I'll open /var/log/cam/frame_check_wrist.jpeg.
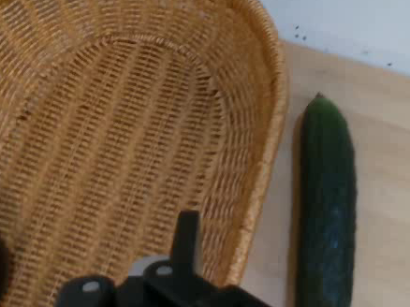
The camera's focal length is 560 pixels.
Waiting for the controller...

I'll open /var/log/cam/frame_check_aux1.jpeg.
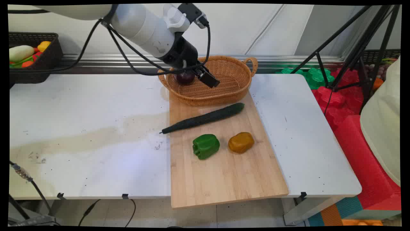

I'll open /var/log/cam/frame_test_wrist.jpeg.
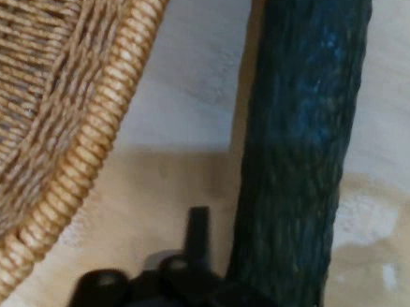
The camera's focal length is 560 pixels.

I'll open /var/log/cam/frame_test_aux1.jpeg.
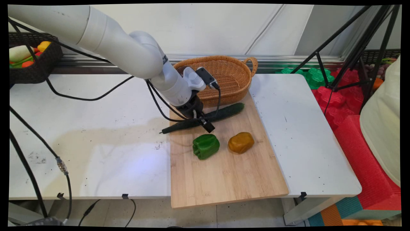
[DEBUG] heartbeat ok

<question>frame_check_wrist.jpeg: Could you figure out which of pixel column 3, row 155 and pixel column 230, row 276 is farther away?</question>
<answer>pixel column 3, row 155</answer>
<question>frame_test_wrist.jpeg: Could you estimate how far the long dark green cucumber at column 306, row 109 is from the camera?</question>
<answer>0.185 m</answer>
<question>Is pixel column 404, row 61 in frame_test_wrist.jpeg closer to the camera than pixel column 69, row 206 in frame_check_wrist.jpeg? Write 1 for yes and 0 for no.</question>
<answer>1</answer>
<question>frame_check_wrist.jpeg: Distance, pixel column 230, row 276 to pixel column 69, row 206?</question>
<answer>0.152 m</answer>
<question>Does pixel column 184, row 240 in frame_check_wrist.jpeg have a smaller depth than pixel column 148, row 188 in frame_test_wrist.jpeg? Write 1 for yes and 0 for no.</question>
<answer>1</answer>
